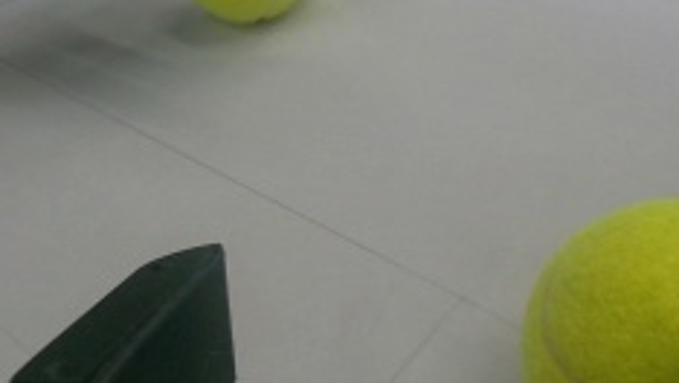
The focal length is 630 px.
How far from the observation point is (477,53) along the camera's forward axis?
0.291 meters

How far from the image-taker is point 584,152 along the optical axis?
229mm

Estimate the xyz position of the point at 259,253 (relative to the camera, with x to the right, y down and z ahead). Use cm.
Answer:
(-2.7, 2.2, 22.5)

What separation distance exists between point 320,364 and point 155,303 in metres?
0.114

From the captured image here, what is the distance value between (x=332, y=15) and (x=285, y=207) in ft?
0.468

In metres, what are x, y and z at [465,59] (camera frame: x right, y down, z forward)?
(0.058, -0.060, 0.289)

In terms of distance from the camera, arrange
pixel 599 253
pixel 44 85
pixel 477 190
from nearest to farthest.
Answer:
pixel 599 253 → pixel 477 190 → pixel 44 85

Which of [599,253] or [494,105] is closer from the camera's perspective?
[599,253]

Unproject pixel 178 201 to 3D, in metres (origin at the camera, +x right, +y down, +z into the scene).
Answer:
(-0.061, 0.005, 0.255)

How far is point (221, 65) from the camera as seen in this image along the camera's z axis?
0.325m

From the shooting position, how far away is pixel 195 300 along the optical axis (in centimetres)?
8.6

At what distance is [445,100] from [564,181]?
0.070m

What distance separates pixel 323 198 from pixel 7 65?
0.222m

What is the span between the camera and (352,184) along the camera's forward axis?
9.51 inches

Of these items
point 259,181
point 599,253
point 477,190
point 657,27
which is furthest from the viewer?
point 657,27

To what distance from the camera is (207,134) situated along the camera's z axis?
285mm

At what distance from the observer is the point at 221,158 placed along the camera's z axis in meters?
0.270

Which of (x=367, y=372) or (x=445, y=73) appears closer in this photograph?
(x=367, y=372)

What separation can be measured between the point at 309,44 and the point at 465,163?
0.124m

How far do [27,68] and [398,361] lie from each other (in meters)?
0.278

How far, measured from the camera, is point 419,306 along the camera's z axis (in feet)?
0.633

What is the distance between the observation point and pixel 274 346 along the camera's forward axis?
194 mm

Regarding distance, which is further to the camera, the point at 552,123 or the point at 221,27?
the point at 221,27
